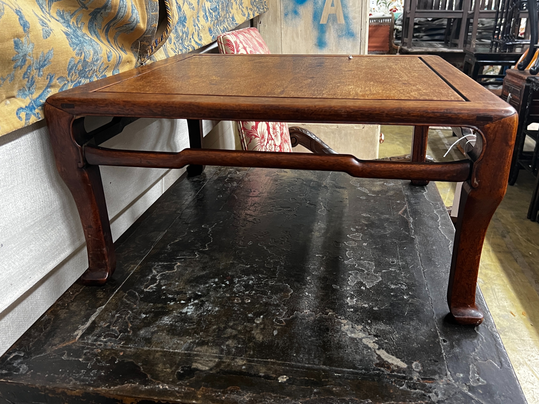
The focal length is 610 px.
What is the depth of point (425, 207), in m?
1.580
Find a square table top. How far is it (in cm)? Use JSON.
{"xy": [293, 89], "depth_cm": 111.9}
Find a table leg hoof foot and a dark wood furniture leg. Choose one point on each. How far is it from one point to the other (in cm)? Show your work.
Table leg hoof foot: pixel (467, 315), depth ≈ 110.3 cm
Dark wood furniture leg: pixel (478, 217), depth ≈ 103.5 cm
Offset across the image ≈ 17.8 cm
Depth offset = 110.3 − 103.5 = 6.8 cm
Distance = √(offset across the image² + depth offset²) = √(17.8² + 6.8²) = 19.1 cm
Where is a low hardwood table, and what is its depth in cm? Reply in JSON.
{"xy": [294, 103], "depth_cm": 100.7}
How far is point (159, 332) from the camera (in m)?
1.107
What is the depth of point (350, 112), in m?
0.981
